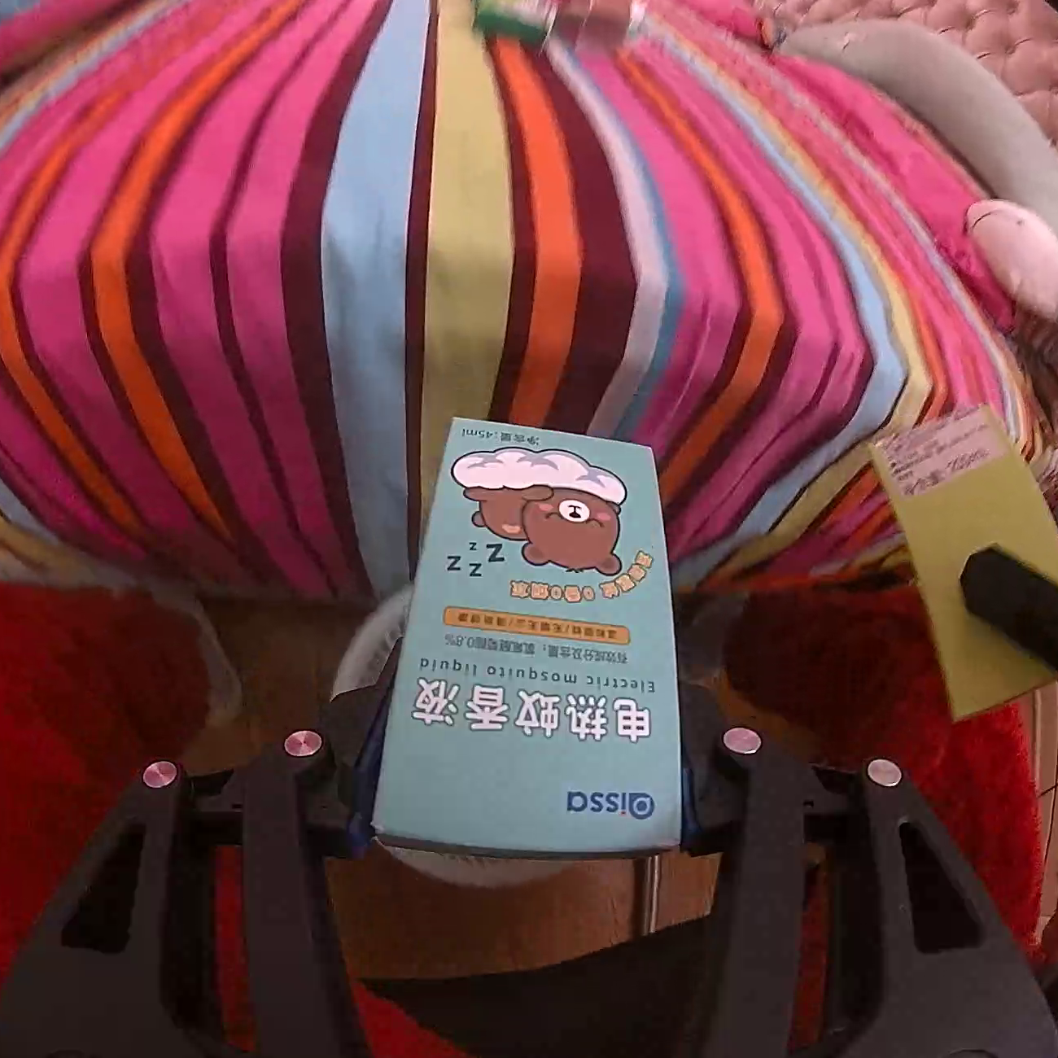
how far between the striped bedspread at (x=439, y=243) and the teal mosquito-liquid box at (x=539, y=651)
Answer in a sentence.
Answer:
The teal mosquito-liquid box at (x=539, y=651) lies at a distance from the striped bedspread at (x=439, y=243) of about 14.0 cm.
Tell me how wide the teal mosquito-liquid box at (x=539, y=651) is. Answer in a sentence.
Answer:
To grasp the teal mosquito-liquid box at (x=539, y=651), the gripper must open about 4.5 cm.
